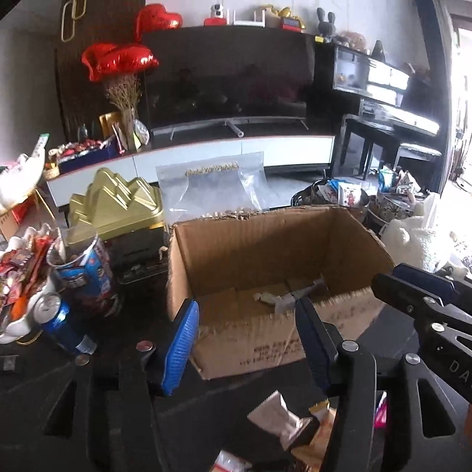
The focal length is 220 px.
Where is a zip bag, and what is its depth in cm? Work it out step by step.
Position in the image: (213, 185)
Endpoints: (161, 196), (266, 179)
Apparent size = sqrt((266 - 161)^2 + (196 - 179)^2) = 106 px
True size ≈ 20.6 cm
Depth = focal length * true size / apparent size = 220 * 20.6 / 106 = 42.8 cm
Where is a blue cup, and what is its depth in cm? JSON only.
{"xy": [82, 269], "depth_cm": 24.3}
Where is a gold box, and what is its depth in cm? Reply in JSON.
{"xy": [115, 207], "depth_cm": 34.0}
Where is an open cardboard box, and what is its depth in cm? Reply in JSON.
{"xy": [213, 345], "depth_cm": 18.5}
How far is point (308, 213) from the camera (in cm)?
29.6
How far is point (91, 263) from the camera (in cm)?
25.5
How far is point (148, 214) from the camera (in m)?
0.37
